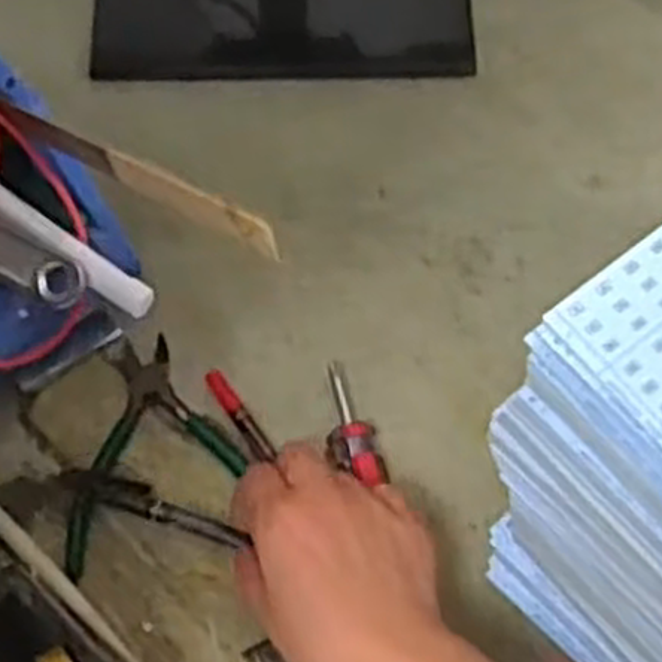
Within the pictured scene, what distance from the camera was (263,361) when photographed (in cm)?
60.9

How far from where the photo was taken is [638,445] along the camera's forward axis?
0.369 metres

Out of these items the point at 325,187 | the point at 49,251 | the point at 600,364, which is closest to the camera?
the point at 600,364

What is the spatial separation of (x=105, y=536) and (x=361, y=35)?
37.7cm

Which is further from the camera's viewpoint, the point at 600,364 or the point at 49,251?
the point at 49,251

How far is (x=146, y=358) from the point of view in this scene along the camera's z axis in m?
0.605

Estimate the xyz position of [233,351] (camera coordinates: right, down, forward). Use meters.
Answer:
(-0.052, 0.010, 0.610)

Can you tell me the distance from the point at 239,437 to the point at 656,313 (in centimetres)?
27.2

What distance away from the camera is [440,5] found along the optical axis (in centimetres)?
71.3

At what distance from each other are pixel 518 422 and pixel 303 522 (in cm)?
11.6

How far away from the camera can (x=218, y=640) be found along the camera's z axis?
0.555m

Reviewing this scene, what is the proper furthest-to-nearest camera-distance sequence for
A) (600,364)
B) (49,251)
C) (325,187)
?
(325,187) → (49,251) → (600,364)

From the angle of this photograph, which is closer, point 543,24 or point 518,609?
point 518,609

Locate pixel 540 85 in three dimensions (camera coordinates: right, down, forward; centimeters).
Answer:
(12.7, -14.9, 68.2)

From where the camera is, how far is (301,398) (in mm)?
603

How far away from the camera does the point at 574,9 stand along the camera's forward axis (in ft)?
2.300

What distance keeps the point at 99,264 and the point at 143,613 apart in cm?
17.1

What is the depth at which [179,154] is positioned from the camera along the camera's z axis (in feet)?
2.110

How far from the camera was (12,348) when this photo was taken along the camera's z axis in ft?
1.833

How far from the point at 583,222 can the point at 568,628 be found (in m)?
0.228

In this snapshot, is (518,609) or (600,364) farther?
(518,609)

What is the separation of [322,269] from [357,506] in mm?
168

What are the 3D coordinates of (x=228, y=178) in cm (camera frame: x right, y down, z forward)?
(-5.8, -8.7, 64.3)
